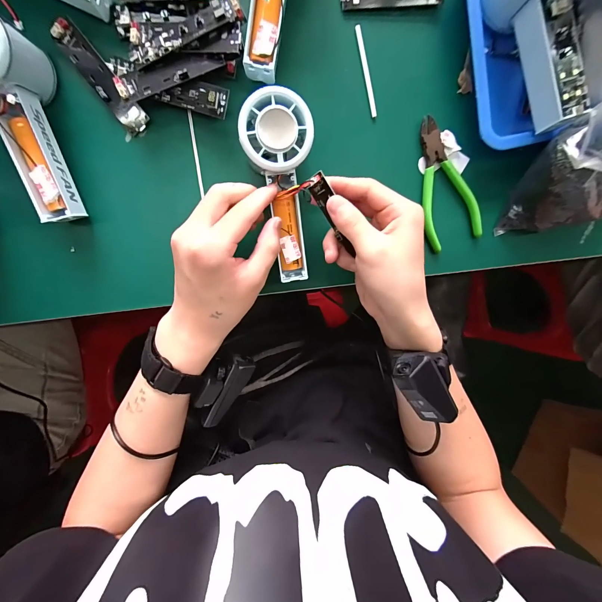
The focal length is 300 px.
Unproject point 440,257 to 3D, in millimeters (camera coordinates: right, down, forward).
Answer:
(150, -47, 319)

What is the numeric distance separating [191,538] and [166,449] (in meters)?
0.080

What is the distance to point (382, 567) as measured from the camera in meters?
0.203

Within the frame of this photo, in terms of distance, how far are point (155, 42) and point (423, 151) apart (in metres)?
0.254

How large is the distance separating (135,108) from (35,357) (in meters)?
0.425

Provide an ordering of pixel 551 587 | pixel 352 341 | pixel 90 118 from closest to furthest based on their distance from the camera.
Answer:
pixel 551 587
pixel 90 118
pixel 352 341

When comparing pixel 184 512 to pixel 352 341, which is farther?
pixel 352 341

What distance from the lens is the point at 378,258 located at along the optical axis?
0.223 m

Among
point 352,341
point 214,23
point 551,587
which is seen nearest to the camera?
point 551,587

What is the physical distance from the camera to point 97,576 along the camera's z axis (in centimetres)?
19.9

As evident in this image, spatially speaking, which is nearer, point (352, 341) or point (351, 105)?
point (351, 105)

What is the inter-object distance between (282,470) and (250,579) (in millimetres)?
82

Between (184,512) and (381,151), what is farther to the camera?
(381,151)

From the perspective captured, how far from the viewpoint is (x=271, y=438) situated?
34.0 centimetres

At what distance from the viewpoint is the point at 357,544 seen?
0.721ft

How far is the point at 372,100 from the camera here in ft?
0.919

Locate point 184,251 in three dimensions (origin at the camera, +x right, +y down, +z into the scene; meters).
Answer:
(-0.083, -0.035, 0.210)

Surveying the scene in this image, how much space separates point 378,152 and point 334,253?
126mm

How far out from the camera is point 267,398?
1.150 ft

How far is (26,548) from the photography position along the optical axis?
0.242 m

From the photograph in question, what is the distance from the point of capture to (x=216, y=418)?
280 millimetres

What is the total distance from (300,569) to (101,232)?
333mm

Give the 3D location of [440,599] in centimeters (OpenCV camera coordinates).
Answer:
(8.6, 18.3, 18.1)
